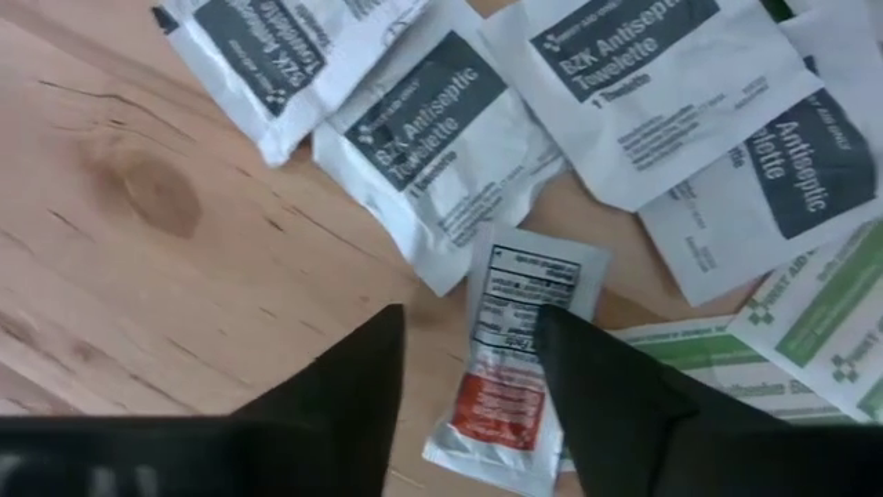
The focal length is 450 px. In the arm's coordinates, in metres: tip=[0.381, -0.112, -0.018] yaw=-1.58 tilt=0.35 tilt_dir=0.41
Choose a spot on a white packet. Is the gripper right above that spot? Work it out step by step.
White packet: pixel (433, 147)
Where the gripper would land: (485, 330)
Offset right in the picture ≈ -0.007 m
Offset up in the picture ≈ 0.039 m
Picture right, in the arm's axes = (cos(yaw), sin(yaw)) = (cos(-1.58), sin(-1.58)) = (-0.009, -1.000)
Picture up, in the arm's axes = (-sin(yaw), cos(yaw)) = (1.000, -0.009)
Move = offset right * picture right + offset up * picture up = -0.007 * (-0.009, -1.000) + 0.039 * (1.000, -0.009) = (0.039, 0.007) m
Goal = tip + move = (0.381, -0.112) + (0.039, 0.007) = (0.420, -0.105) m
Length of the move = sqrt(0.039^2 + 0.007^2) = 0.040 m
Lined up (within 0.02 m)? 0.040 >= 0.02, so no
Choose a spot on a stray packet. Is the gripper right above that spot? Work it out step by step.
Stray packet: pixel (280, 55)
Where the gripper would land: (485, 330)
Offset right in the picture ≈ -0.036 m
Offset up in the picture ≈ 0.056 m
Picture right, in the arm's axes = (cos(yaw), sin(yaw)) = (cos(-1.58), sin(-1.58)) = (-0.009, -1.000)
Picture up, in the arm's axes = (-sin(yaw), cos(yaw)) = (1.000, -0.009)
Move = offset right * picture right + offset up * picture up = -0.036 * (-0.009, -1.000) + 0.056 * (1.000, -0.009) = (0.056, 0.035) m
Goal = tip + move = (0.381, -0.112) + (0.056, 0.035) = (0.437, -0.077) m
Length of the move = sqrt(0.056^2 + 0.035^2) = 0.066 m
Lined up (within 0.02 m)? 0.066 >= 0.02, so no
